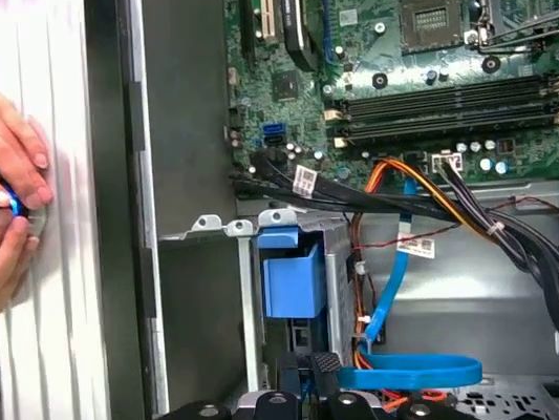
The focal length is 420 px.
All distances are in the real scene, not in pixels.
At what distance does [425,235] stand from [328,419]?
0.547ft

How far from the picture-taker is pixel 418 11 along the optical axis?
11.68 inches

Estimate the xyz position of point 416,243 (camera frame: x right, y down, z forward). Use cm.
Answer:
(8.6, 2.1, 26.0)

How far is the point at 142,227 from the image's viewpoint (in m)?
0.190

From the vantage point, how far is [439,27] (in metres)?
0.294

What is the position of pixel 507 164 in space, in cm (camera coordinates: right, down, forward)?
(15.2, -3.0, 27.6)

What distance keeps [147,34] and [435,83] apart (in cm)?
20.1

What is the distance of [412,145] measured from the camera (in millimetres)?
294

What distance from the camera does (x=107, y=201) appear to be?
0.188 m

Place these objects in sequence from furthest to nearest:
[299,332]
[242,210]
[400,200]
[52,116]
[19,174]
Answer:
[52,116], [19,174], [242,210], [400,200], [299,332]

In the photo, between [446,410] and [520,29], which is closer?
[446,410]

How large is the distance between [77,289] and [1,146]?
0.151 m

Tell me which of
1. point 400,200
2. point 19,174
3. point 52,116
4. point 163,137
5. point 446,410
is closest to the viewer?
point 446,410

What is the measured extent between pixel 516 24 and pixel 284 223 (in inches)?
8.96

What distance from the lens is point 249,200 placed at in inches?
13.42

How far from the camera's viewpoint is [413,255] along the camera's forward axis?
31.9 centimetres

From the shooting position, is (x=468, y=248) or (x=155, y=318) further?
(x=468, y=248)

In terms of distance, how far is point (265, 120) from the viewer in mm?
331

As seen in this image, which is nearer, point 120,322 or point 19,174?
point 120,322

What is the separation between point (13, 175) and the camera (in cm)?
37.7

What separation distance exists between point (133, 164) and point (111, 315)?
2.74 inches

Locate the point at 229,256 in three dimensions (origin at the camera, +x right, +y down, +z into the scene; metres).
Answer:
(-0.040, 0.037, 0.331)

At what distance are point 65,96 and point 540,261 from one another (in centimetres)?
42.6
